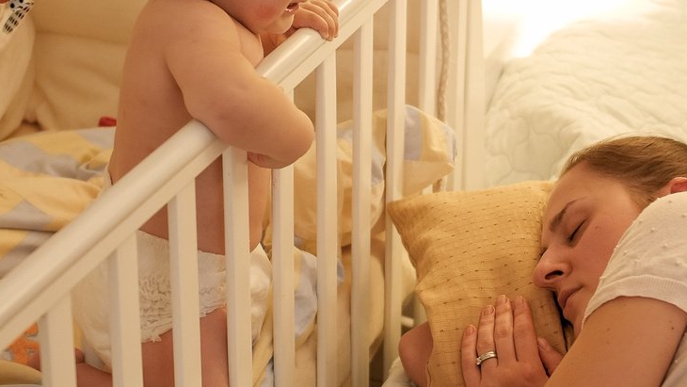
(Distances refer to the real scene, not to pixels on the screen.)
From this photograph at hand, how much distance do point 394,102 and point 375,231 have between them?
0.81 feet

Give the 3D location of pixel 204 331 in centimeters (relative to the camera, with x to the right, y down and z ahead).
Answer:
(-15, 15, 134)

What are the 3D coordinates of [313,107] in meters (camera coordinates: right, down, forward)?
(-0.05, -0.13, 1.93)

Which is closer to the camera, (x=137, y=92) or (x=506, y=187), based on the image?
(x=137, y=92)

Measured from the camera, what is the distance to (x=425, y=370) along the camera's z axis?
4.89 ft

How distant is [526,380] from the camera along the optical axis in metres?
1.33

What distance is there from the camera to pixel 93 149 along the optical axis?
6.28 ft

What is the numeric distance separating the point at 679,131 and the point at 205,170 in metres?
1.04

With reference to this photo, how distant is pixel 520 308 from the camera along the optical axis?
1.43 m

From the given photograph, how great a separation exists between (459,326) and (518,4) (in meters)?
1.33

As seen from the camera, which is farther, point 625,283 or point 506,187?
point 506,187

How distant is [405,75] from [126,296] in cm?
79

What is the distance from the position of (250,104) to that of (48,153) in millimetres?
857

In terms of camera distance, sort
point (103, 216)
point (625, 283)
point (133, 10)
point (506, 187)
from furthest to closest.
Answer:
point (133, 10) > point (506, 187) > point (625, 283) > point (103, 216)

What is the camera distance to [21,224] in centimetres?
164

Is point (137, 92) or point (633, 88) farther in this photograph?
point (633, 88)

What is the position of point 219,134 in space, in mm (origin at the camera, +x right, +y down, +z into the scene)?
(-111, -53, 1113)

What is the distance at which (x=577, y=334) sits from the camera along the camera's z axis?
1.20 metres

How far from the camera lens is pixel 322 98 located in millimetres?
1339

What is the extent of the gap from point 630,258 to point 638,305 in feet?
0.18

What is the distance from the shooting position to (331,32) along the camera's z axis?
4.30 ft

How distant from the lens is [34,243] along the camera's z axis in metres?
1.62

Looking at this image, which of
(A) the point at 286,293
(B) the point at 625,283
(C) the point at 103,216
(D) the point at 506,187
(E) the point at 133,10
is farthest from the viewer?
(E) the point at 133,10
